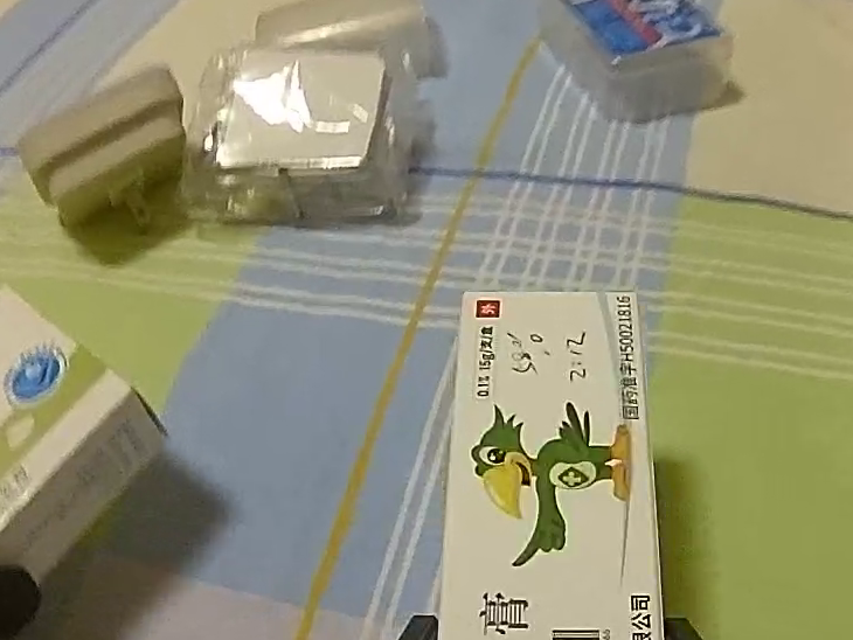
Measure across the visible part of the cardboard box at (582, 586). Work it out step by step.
Physical size ≈ 3.4 cm
Edges: (442, 586), (659, 586)
Apparent size = 659 − 442 = 217 px
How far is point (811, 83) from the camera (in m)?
0.341
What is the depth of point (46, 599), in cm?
21.7
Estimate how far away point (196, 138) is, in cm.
29.0
